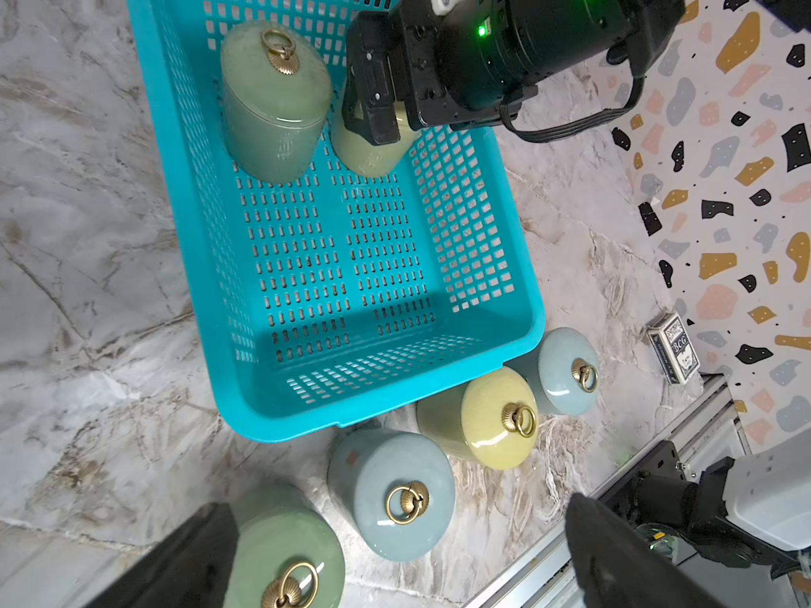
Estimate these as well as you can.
How far do I shift left or right to line up with the teal basket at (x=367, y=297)?
With respect to the gripper tips, the lateral displacement of the teal basket is 3.4 cm left.
How far are the gripper fingertips from the green canister at (x=288, y=567)?
The green canister at (x=288, y=567) sits 14.9 cm from the gripper's fingertips.
How deep is the teal basket relative to the fingertips, in the gripper's pointing direction?
Moving straight along its axis, the tool tip reaches the level of the teal basket after 25.7 cm.
